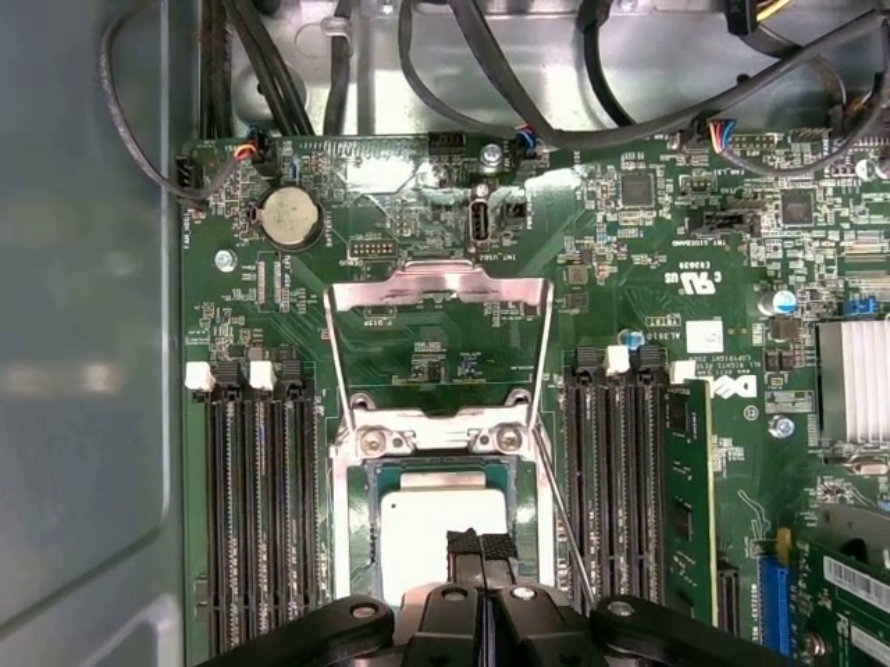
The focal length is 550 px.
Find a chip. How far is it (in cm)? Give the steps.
Position in the image: (796, 200)
Opposite edges: (797, 191), (797, 225)
Span in the image = 225 - 191 = 34 px
Actual span ≈ 1.3 cm
Depth = focal length × actual span / span in the image = 550 × 1.3 / 34 = 21.0 cm
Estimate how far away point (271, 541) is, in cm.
18.8
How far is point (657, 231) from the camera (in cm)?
19.6
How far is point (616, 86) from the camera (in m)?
0.210
